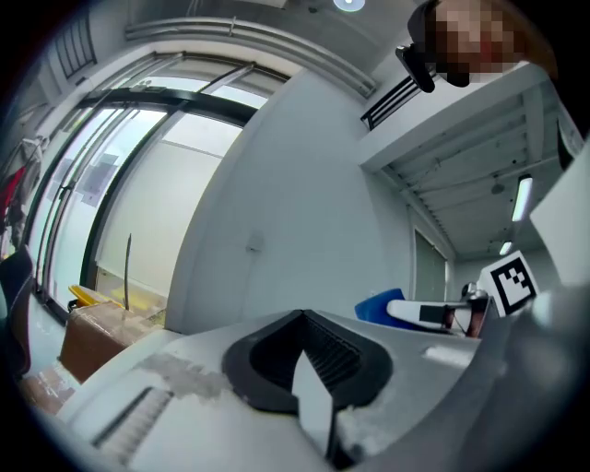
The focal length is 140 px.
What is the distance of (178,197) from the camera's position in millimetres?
855

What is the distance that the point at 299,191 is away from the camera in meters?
0.935

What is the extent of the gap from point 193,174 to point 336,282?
141.5 cm

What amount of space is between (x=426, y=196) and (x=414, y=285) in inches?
55.66

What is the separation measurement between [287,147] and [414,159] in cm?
154.3

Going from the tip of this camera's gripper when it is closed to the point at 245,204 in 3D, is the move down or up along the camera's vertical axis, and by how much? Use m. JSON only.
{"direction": "up", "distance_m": 0.264}

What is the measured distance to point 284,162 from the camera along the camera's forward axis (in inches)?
36.43

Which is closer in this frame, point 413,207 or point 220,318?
point 220,318

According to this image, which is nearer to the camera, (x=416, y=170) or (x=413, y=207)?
(x=416, y=170)

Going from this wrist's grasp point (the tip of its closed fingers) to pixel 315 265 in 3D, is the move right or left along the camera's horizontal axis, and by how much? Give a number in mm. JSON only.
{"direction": "right", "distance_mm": 96}

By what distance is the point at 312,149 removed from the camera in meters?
1.073

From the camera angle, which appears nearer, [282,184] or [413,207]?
[282,184]

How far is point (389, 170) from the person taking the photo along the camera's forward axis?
1441 millimetres

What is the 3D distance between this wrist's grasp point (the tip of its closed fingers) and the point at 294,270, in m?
0.728

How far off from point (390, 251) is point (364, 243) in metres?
0.437

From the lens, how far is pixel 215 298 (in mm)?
614

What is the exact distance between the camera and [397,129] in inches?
36.79

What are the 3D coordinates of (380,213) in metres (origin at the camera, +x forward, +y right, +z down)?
(1.331, 0.845, -0.283)

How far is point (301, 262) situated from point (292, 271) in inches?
3.27

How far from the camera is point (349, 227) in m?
1.085

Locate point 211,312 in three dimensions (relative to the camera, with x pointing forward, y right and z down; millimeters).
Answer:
(591, -446, 364)

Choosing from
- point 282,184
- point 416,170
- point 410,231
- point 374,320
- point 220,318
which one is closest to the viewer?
point 374,320

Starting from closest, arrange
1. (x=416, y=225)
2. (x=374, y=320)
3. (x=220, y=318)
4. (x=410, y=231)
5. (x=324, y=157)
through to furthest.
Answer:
(x=374, y=320)
(x=220, y=318)
(x=324, y=157)
(x=410, y=231)
(x=416, y=225)

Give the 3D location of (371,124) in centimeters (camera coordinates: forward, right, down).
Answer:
(151.1, 102.7, -164.6)

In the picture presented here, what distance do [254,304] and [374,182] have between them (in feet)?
5.424

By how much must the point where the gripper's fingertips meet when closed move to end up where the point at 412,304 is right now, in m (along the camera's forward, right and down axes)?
(0.028, 0.135, 0.028)

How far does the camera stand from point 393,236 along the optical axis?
1380 mm
